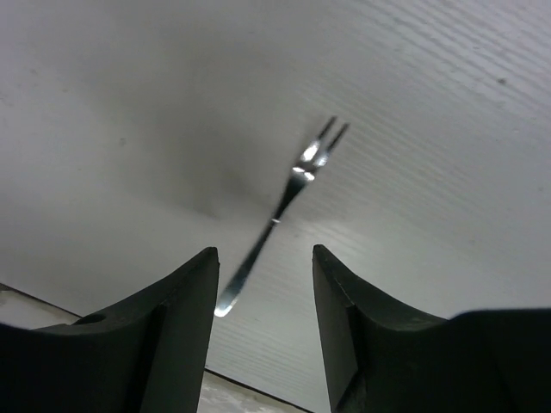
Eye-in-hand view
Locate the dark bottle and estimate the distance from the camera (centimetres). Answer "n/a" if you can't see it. n/a
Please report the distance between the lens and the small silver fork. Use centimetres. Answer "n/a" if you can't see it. Approximately 15.7 cm
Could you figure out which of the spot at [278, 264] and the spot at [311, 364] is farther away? The spot at [311, 364]
